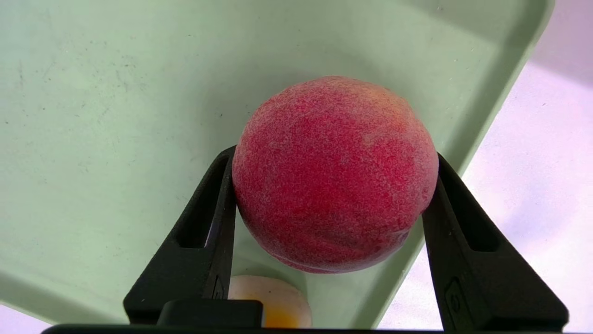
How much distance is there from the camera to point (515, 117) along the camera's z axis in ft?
0.475

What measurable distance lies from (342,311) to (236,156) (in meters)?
0.118

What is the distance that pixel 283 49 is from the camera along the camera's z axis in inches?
5.65

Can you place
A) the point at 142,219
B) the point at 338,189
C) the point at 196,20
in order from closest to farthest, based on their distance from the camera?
the point at 338,189 < the point at 196,20 < the point at 142,219

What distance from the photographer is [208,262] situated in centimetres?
7.4

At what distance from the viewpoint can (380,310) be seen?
0.530 ft

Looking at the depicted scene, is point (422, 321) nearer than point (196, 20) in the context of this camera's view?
No

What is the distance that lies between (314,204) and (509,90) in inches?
4.67

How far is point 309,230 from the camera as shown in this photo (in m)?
0.085

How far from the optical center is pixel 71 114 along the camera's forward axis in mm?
157

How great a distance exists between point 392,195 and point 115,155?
0.147m

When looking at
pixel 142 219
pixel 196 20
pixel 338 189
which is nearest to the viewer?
pixel 338 189

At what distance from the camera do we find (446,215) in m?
0.089

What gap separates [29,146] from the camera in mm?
161

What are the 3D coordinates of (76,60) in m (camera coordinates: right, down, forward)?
(-0.113, -0.055, 0.151)

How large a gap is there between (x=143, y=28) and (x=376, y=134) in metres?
0.130

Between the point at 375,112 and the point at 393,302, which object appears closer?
the point at 375,112

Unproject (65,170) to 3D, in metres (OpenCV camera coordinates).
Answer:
(-0.128, 0.001, 0.163)

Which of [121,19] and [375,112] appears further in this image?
[121,19]

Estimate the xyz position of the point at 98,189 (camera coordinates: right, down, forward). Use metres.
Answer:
(-0.110, 0.011, 0.164)

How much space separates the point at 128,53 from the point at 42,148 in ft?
0.236

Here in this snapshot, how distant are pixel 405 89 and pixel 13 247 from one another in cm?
23.5

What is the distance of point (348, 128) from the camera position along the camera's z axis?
84 millimetres
